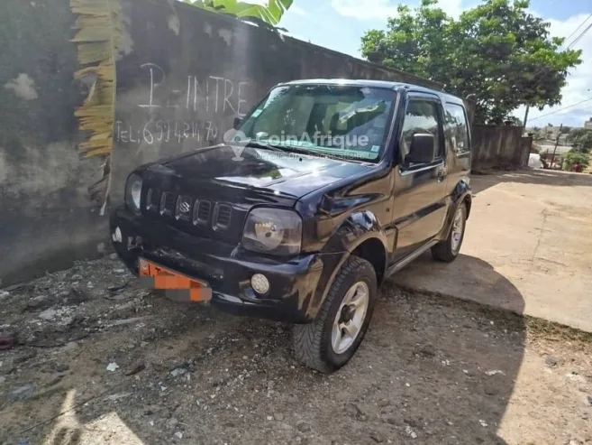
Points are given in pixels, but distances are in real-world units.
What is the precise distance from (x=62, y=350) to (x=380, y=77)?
8.37 metres

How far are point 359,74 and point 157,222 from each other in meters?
6.76

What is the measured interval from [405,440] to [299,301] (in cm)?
93

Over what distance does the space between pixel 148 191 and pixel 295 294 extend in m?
1.25

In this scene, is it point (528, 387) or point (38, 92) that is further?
point (38, 92)

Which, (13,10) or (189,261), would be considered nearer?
(189,261)

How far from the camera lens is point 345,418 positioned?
2354mm

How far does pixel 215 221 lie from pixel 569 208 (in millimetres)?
9385

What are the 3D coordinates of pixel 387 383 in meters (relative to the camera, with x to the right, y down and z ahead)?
(0.58, 1.02, 2.71)

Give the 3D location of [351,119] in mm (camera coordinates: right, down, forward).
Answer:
(430, -791, 3262)

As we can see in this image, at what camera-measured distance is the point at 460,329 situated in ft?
11.5

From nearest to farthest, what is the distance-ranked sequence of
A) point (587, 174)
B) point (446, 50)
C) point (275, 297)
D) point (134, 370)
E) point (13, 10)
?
1. point (275, 297)
2. point (134, 370)
3. point (13, 10)
4. point (446, 50)
5. point (587, 174)

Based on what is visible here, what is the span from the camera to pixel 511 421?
8.10 feet

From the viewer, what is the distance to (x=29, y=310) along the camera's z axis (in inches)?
128

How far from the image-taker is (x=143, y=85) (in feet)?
14.0

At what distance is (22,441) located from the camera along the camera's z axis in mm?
2029

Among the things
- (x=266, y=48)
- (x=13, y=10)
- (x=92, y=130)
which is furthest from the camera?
(x=266, y=48)

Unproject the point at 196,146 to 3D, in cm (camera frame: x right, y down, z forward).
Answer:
(-117, -90, 502)

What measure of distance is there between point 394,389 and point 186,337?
1463 mm

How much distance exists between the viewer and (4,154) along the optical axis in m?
3.37

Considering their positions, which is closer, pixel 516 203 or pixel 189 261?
pixel 189 261

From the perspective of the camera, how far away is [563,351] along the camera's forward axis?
3.30m

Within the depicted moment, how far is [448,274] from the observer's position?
462 centimetres
